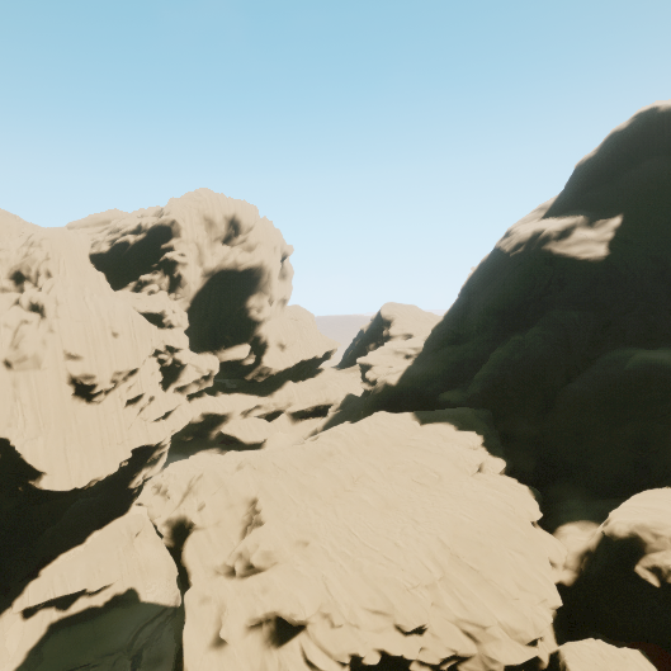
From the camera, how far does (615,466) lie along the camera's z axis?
29.3m

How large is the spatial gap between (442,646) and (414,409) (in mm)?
29275

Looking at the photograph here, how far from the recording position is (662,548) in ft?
67.3

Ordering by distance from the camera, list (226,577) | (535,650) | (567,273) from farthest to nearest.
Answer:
1. (567,273)
2. (226,577)
3. (535,650)

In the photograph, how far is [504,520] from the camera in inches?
954

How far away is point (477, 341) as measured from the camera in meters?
48.4

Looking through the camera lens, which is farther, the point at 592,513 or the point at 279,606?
the point at 592,513

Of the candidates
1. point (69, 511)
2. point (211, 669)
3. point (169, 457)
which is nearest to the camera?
point (211, 669)

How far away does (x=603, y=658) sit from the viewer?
59.3ft

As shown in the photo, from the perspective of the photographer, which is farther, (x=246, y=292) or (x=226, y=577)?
(x=246, y=292)

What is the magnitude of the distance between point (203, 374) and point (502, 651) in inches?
2498

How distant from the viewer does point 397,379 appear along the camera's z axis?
49.9 metres

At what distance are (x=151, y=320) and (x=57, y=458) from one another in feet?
83.1

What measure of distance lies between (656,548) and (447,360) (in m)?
30.7

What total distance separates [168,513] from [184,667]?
14.0 metres

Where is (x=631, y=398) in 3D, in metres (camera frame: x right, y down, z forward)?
(22.99, 5.06, 32.34)

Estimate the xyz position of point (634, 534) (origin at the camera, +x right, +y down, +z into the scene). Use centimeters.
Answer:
(1548, 1038, 2106)

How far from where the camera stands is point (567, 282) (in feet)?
132

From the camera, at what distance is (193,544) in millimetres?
27656

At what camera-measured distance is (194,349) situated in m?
73.9

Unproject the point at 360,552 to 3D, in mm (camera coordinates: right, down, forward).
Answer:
(1461, 12871, 23336)

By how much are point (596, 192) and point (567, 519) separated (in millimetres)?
34565

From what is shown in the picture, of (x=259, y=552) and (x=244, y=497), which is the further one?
(x=244, y=497)
